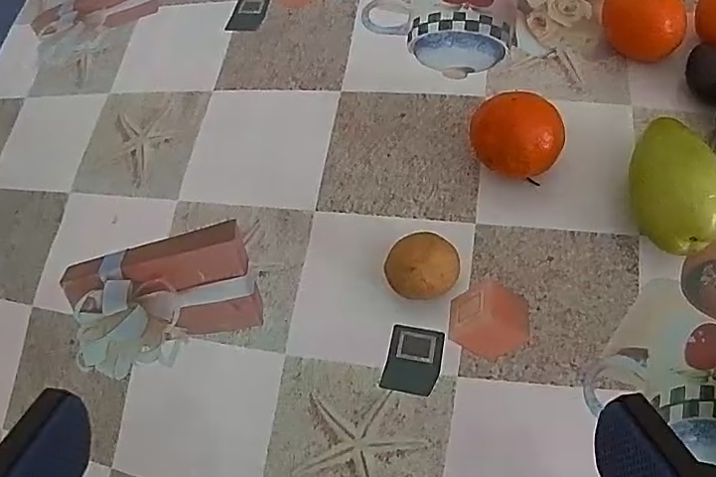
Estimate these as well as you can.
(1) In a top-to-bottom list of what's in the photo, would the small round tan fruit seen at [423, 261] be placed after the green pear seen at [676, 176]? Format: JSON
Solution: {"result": "yes"}
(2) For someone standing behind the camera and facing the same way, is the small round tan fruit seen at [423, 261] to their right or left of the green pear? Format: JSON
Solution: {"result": "left"}
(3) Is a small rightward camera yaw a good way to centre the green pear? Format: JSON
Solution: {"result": "yes"}
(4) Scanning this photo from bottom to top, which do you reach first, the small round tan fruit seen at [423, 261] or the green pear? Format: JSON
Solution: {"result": "the small round tan fruit"}
